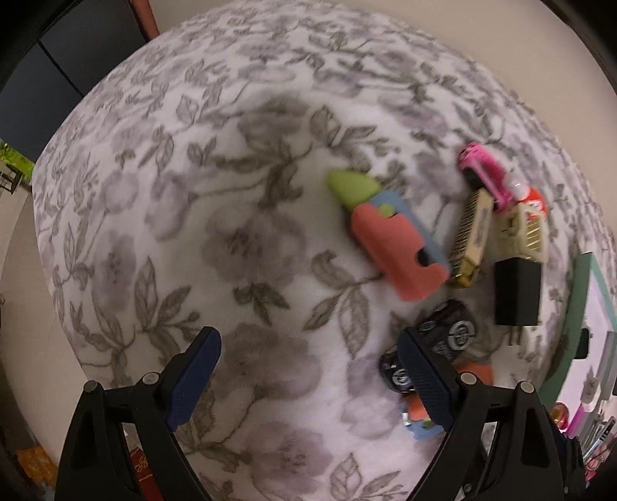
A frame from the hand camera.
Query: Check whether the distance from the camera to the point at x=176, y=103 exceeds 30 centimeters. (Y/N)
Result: N
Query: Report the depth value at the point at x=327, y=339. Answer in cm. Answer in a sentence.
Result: Relative to the camera, the point at x=327, y=339 sits at a depth of 14.4 centimeters.
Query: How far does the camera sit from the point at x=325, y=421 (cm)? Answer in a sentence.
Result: From where the picture was taken, the point at x=325, y=421 is about 13.3 centimeters away.
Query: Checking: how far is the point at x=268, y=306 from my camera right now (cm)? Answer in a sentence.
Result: Seen from the camera, the point at x=268, y=306 lies at a depth of 14.8 centimeters.
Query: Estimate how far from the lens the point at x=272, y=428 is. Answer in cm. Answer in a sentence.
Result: Judging by eye, the point at x=272, y=428 is 13.2 centimeters from the camera.
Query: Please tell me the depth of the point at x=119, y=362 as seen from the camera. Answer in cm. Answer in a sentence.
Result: The distance between the lens and the point at x=119, y=362 is 13.9 centimeters.
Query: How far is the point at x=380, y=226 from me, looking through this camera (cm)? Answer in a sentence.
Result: The point at x=380, y=226 appears at a camera distance of 13.7 centimeters.
